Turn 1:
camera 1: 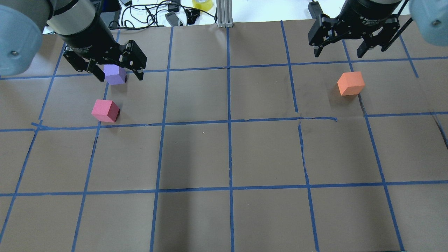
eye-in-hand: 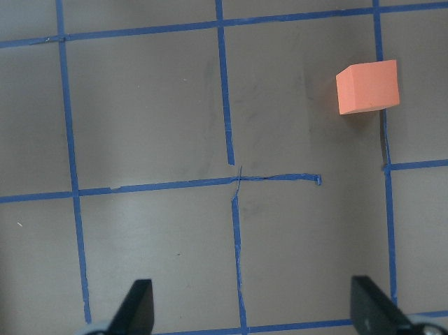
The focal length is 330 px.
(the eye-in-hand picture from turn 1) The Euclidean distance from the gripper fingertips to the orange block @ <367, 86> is 36.6cm.
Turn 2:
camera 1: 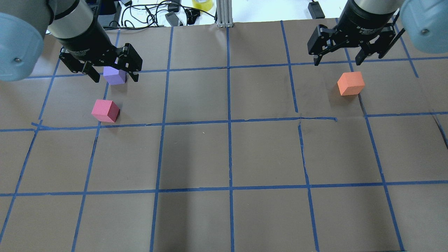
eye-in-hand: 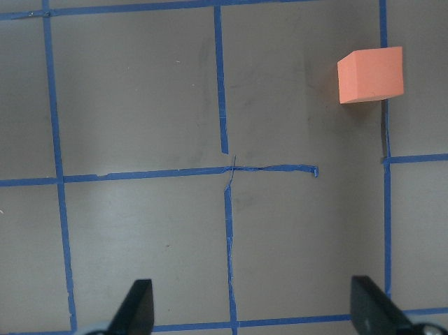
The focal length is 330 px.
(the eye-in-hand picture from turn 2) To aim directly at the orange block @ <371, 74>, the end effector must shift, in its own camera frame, up.
